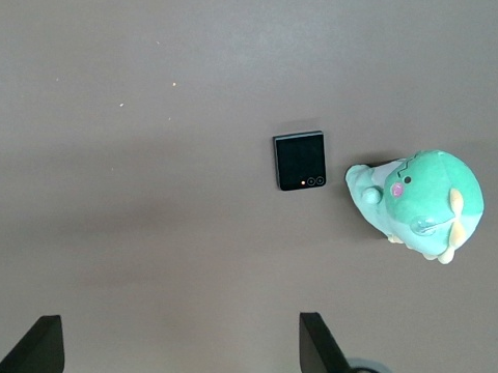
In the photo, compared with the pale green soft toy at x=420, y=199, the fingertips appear lower.
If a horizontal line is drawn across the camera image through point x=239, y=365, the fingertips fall above it.
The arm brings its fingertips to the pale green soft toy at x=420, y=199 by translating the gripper 9.9 inches to the right, 0.0 inches up and 11.1 inches forward.
